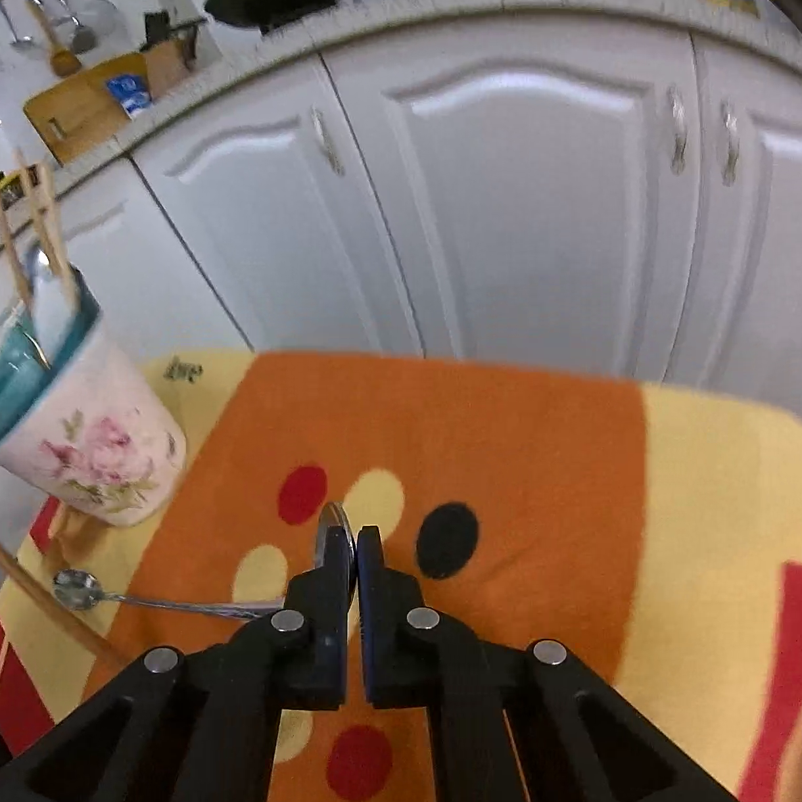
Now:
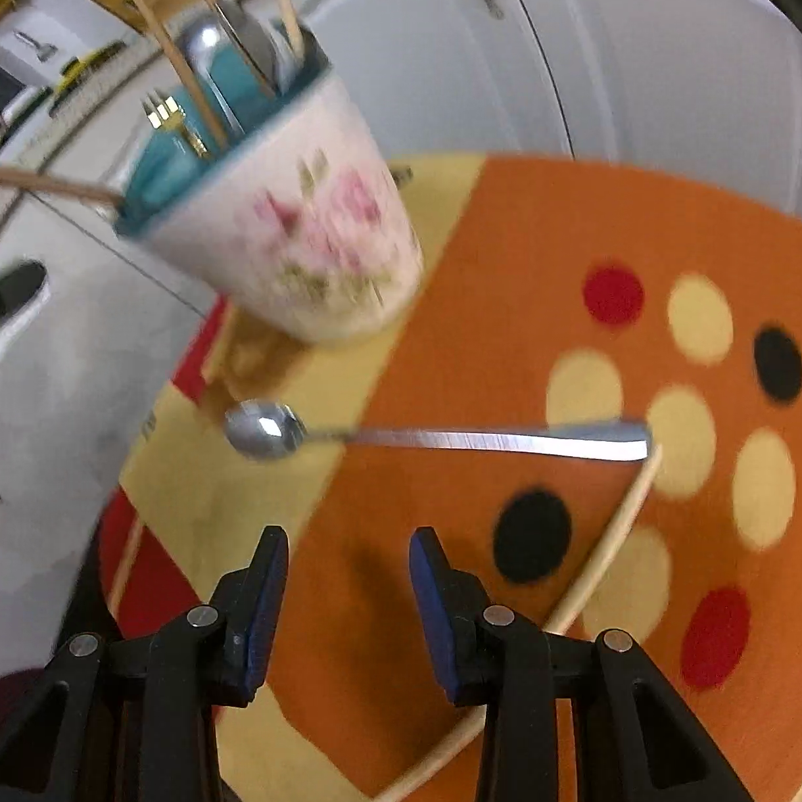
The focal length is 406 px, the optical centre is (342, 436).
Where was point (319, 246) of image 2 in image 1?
[87, 471]
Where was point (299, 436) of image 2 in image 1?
[95, 597]
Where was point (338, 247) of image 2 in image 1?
[100, 470]
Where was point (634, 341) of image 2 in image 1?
[306, 534]
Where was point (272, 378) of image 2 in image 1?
[86, 546]
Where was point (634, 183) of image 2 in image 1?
[361, 375]
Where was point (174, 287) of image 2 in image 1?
hidden
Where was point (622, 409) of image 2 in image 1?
[284, 592]
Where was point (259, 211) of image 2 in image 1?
[44, 452]
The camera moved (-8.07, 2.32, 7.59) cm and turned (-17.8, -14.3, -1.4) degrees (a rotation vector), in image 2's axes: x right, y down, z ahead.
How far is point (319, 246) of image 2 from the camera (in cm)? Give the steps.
In image 1: (87, 471)
Lens distortion: too large to triangulate
Depth by eye: about 14.2 cm
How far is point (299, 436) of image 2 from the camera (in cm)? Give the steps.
In image 1: (95, 597)
Lens distortion: too large to triangulate
Depth by eye: about 19.4 cm
